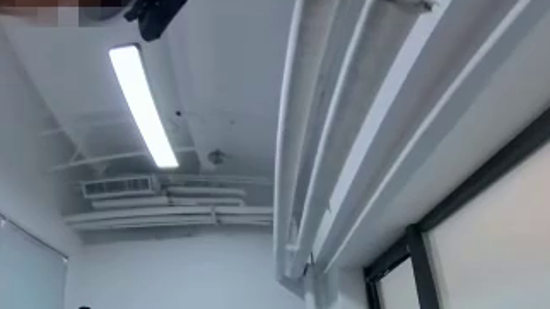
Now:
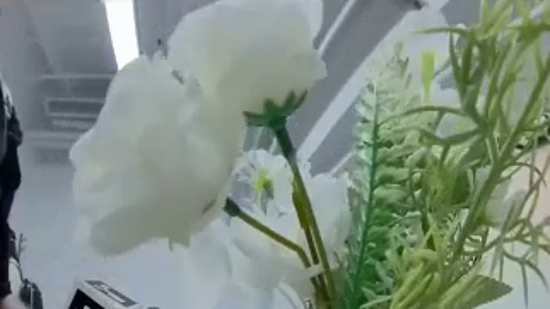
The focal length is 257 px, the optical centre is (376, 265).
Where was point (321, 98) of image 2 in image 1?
[351, 124]
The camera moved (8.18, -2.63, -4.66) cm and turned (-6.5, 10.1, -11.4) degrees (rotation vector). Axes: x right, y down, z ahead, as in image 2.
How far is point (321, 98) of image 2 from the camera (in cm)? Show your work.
Match in image 1: (351, 124)
Lens distortion: too large to triangulate
Depth by eye ≈ 89.7 cm
